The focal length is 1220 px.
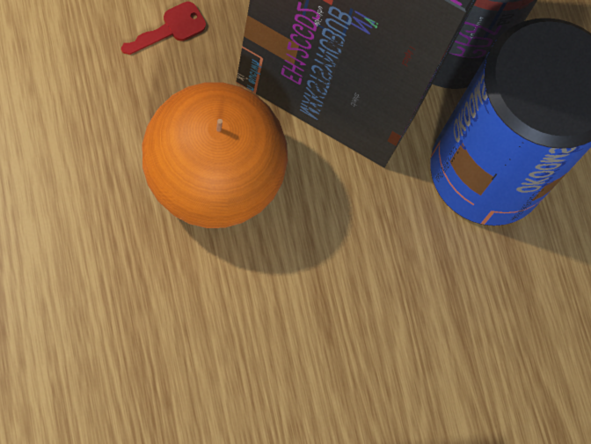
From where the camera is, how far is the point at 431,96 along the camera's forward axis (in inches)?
27.16

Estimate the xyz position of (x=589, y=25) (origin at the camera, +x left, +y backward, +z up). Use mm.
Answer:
(-172, -717, 115)

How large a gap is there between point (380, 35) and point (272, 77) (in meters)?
0.108

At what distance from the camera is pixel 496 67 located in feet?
1.845

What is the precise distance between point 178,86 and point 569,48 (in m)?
0.218

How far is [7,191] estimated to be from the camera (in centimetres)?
64.3

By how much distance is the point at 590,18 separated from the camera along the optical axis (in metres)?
0.718

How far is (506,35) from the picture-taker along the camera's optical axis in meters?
0.571

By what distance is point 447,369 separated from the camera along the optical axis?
0.641 metres

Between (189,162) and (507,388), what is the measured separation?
20.6cm

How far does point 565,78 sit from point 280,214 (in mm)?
173

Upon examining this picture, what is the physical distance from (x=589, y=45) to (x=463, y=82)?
0.122 m

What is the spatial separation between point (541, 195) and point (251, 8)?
0.579 ft

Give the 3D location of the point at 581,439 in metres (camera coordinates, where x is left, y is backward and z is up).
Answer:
(-0.149, -0.638, -0.113)

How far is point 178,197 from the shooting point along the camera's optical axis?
0.601m

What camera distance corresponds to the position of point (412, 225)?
66.4cm

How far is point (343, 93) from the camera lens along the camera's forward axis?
0.622m

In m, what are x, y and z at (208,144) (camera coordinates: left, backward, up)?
(0.042, -0.592, 0.038)
